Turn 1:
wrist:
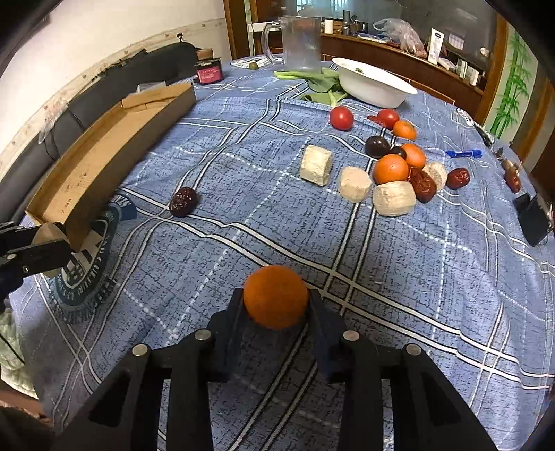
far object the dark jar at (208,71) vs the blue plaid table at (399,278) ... The dark jar
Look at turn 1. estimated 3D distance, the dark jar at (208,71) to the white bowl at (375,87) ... 338 millimeters
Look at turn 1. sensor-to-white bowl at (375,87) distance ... 224 millimeters
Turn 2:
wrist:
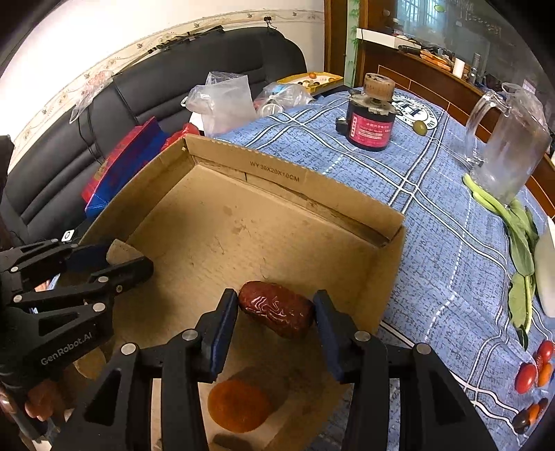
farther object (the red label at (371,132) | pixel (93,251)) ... The red label at (371,132)
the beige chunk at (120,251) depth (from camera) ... 126 millimeters
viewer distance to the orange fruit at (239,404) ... 81 millimeters
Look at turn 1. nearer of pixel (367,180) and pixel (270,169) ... Pixel (367,180)
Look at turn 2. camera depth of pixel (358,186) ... 187 millimeters
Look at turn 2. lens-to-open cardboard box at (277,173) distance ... 151 millimeters
